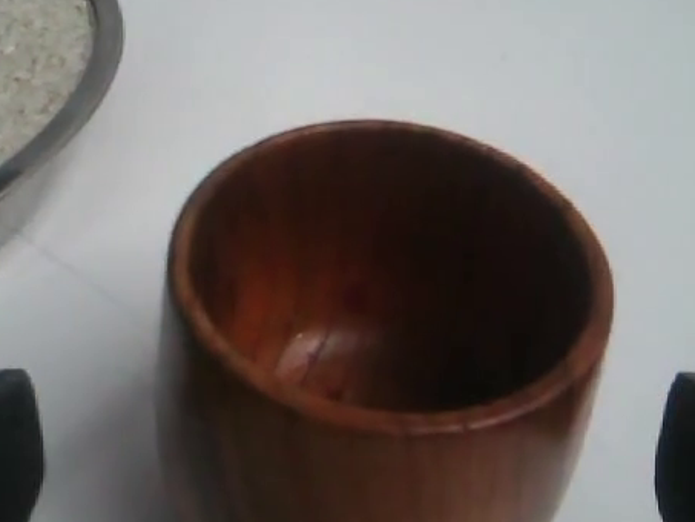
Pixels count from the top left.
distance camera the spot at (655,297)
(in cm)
22.7
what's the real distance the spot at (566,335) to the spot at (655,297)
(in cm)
11.4
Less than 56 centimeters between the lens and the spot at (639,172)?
Yes.
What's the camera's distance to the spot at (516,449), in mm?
102
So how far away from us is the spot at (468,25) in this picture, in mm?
333
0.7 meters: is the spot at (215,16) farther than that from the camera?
No.
